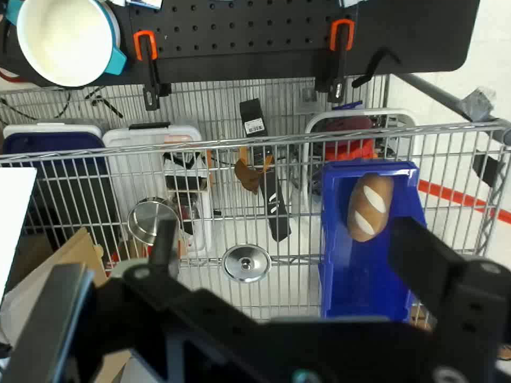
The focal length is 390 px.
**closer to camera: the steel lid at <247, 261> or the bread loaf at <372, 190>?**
the bread loaf

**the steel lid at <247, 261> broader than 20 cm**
no

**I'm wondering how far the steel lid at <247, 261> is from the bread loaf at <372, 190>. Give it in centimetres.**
26.8 cm

